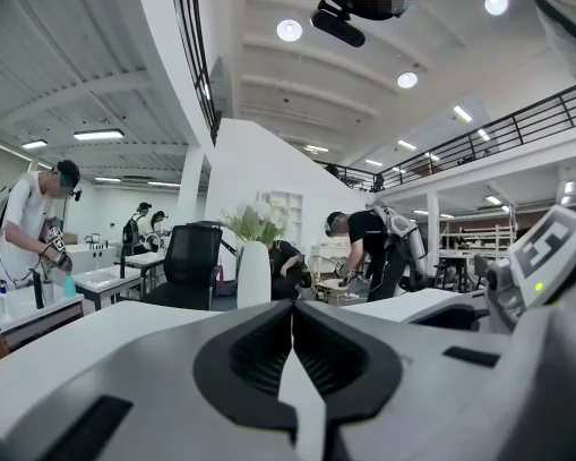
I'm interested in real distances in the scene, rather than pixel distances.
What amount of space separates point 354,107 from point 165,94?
6991 mm

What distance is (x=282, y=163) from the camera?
4063 mm

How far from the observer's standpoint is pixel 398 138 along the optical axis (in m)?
5.969

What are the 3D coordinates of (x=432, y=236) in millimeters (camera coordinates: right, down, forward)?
(4275, 251, 4144)

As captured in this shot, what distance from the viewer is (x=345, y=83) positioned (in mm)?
4780

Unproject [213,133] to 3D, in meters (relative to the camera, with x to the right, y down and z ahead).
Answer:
(-1.914, -2.437, 3.717)

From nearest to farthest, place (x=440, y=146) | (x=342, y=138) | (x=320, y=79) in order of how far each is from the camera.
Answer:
(x=440, y=146)
(x=320, y=79)
(x=342, y=138)

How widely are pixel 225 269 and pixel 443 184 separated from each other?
592.5 centimetres

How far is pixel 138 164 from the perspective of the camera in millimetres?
3933

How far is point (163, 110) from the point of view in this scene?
1.936 m

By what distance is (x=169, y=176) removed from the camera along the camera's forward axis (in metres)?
4.752

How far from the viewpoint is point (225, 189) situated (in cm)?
376.0

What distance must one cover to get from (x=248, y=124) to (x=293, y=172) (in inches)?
69.94

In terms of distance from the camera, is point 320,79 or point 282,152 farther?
point 320,79

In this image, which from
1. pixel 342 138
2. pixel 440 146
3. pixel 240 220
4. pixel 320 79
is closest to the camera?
pixel 240 220

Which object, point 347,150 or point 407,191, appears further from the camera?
point 347,150

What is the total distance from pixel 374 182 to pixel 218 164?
6.318 metres

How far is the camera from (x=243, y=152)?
3.855m

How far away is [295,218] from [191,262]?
2.862 m

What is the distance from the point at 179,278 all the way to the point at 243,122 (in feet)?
13.261

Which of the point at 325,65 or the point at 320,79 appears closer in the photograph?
the point at 325,65

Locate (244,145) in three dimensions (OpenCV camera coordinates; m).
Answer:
(-1.083, -2.099, 3.862)

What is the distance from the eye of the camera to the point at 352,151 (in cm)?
841.3
